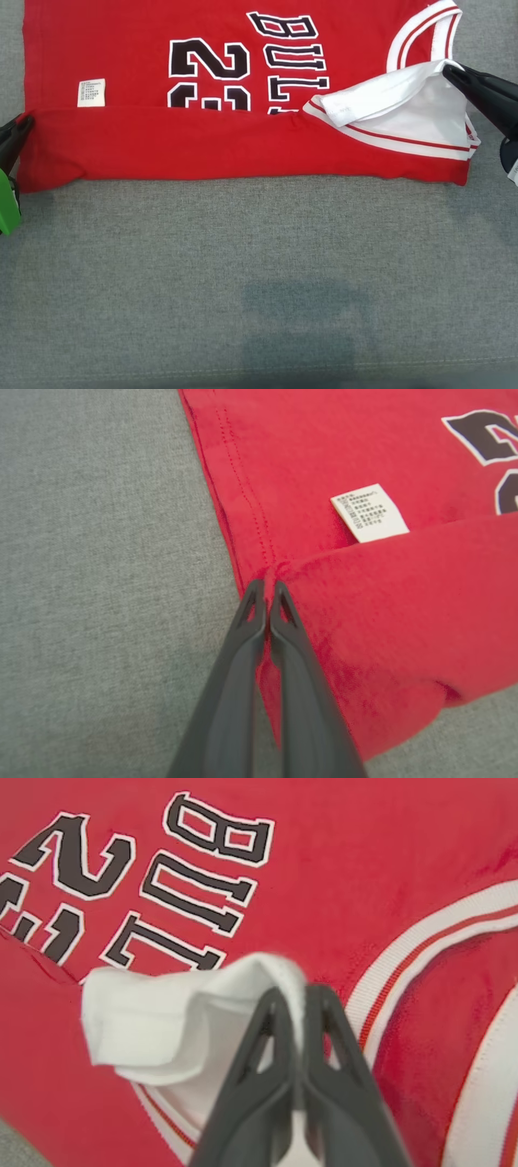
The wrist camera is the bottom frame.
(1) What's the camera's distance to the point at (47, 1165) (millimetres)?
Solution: 212
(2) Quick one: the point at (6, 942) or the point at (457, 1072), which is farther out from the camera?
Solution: point at (6, 942)
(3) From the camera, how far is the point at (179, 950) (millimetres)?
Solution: 222
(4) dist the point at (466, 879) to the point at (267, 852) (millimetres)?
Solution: 83
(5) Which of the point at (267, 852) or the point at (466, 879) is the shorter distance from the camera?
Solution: point at (466, 879)
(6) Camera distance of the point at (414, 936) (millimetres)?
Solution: 184
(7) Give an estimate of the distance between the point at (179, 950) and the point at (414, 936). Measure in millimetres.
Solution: 94
